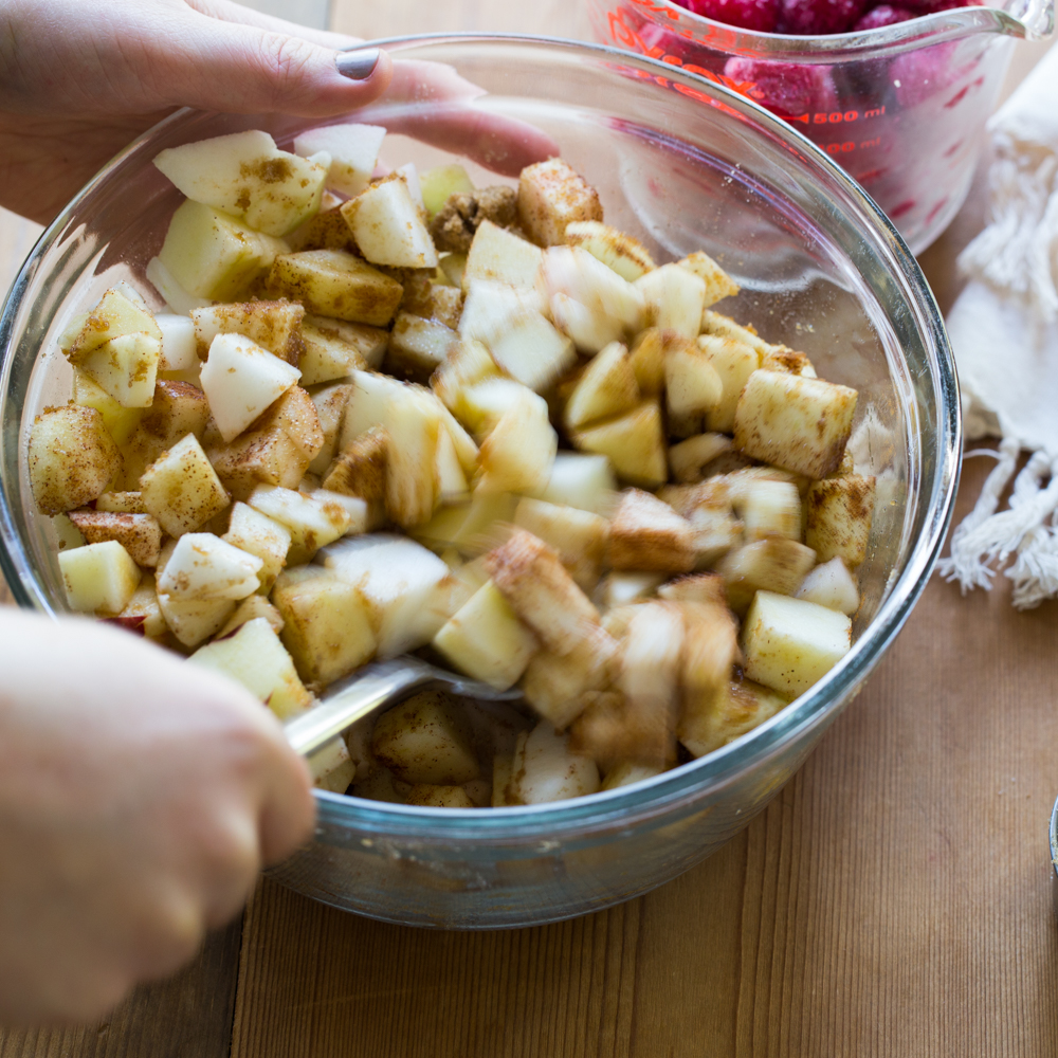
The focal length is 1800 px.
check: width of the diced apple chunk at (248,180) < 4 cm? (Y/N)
Y

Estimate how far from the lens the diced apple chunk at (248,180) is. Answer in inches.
16.9

